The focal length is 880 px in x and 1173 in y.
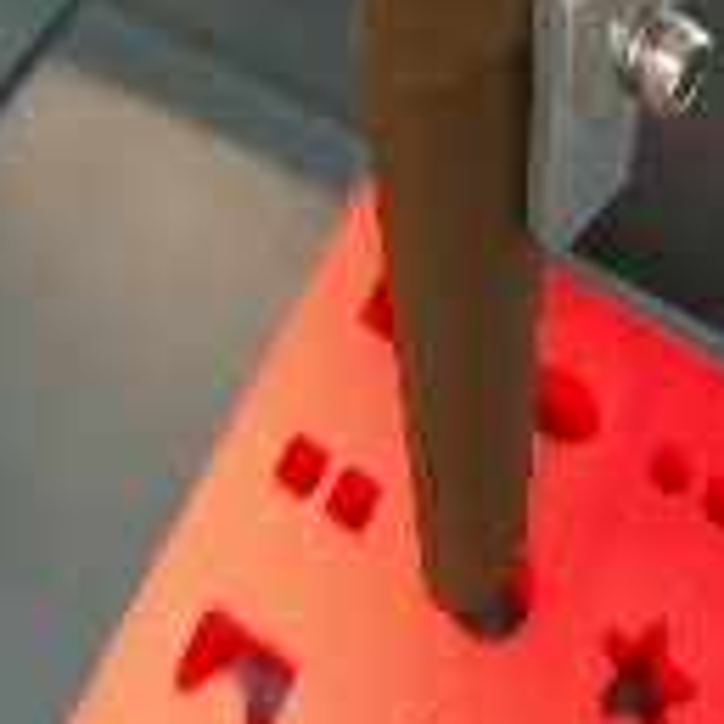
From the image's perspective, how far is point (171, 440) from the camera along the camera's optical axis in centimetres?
43.9

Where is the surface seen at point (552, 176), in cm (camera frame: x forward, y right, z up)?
(12.9, 2.9, 2.1)

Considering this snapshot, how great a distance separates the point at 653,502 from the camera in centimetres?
36.0

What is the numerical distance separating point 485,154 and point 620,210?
33.0 cm

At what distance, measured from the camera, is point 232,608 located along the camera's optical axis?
355 mm

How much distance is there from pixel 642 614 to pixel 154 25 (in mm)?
381

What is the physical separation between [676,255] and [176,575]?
0.266 metres

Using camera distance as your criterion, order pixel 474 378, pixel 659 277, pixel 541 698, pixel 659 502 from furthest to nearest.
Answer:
pixel 659 277 > pixel 659 502 > pixel 541 698 > pixel 474 378

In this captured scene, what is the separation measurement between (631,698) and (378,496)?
4.80 inches

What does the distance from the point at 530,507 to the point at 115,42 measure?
1.104ft

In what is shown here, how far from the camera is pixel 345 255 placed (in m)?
0.413

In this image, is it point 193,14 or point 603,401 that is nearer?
point 603,401

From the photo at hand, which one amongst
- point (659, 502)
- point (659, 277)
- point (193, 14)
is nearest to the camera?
point (659, 502)

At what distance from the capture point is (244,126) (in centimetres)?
50.8

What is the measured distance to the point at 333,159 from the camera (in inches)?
19.52

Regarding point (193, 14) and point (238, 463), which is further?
point (193, 14)

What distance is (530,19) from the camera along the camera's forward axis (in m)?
0.120

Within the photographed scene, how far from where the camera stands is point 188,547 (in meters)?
0.366

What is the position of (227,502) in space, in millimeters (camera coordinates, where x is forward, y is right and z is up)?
(372, -54, -43)

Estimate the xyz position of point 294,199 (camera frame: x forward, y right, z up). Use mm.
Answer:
(487, -36, 68)

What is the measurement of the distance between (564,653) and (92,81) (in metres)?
0.366

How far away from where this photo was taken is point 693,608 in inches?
13.49

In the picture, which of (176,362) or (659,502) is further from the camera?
(176,362)
